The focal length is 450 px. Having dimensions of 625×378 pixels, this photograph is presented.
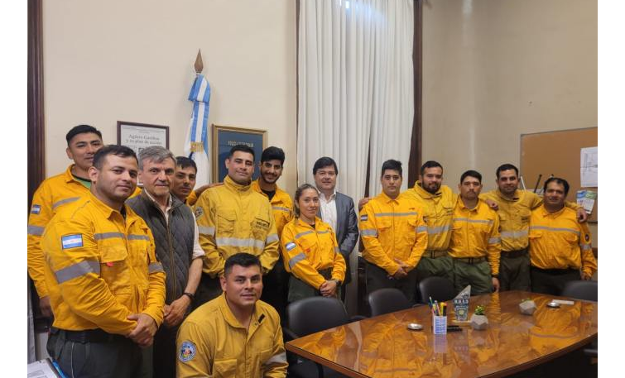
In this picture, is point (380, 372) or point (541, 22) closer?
point (380, 372)

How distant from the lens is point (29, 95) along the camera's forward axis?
3061 millimetres

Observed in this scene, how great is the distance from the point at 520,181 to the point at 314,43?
309cm

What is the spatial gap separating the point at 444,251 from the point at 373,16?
2853 mm

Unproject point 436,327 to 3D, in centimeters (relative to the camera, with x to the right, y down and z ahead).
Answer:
(71, 79, 256)

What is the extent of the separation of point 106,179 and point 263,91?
96.5 inches

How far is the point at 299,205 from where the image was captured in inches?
141

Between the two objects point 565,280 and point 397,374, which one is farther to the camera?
point 565,280

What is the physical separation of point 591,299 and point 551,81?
2.78m

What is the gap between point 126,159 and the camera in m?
2.14

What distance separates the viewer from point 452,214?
14.0 feet

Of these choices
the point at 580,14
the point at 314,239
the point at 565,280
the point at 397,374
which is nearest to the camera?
the point at 397,374

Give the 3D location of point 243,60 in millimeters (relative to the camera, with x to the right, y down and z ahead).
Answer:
(-641, -1196, 4195)

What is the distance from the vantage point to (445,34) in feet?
20.5

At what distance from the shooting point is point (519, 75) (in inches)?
225

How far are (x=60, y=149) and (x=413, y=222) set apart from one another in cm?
285

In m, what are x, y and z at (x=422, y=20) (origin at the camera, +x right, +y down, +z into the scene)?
(1.45, -2.22, 5.93)

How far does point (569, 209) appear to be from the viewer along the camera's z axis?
442 centimetres

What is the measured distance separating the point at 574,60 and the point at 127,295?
535 cm

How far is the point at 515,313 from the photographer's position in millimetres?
3055

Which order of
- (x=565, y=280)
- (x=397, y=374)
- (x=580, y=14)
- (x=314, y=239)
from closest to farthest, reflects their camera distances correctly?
(x=397, y=374), (x=314, y=239), (x=565, y=280), (x=580, y=14)

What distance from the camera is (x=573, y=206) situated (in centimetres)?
455
